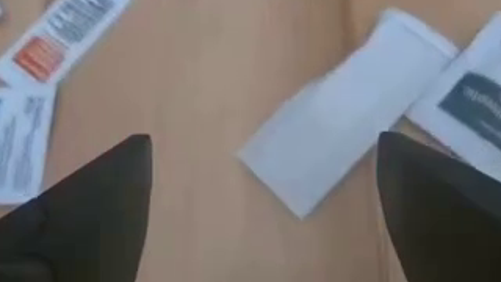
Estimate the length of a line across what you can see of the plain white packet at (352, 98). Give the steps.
Actual size: about 8.9 cm
Edges: (268, 187), (425, 23)
Size in the image = sqrt((425 - 268)^2 + (187 - 23)^2) = 227 px
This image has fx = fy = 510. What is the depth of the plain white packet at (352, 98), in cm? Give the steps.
Distance = focal length * actual size / size in the image = 510 * 8.9 / 227 = 20.0 cm
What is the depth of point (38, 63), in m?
0.22
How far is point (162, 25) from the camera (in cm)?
21.9
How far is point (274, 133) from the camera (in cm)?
18.7
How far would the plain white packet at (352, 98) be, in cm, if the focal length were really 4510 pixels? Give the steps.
Distance = focal length * actual size / size in the image = 4510 * 8.9 / 227 = 176.8 cm
